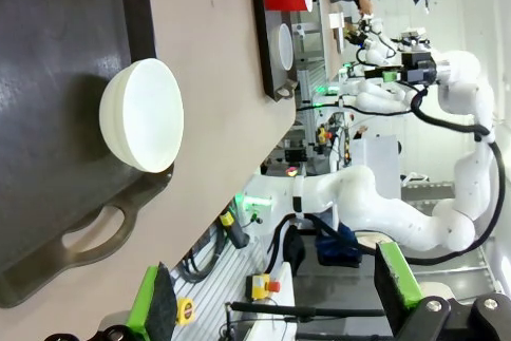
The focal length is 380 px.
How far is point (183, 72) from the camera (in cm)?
56.1
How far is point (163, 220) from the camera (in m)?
0.489
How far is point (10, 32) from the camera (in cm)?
26.6
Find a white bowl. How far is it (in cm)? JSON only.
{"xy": [143, 116], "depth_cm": 37.0}
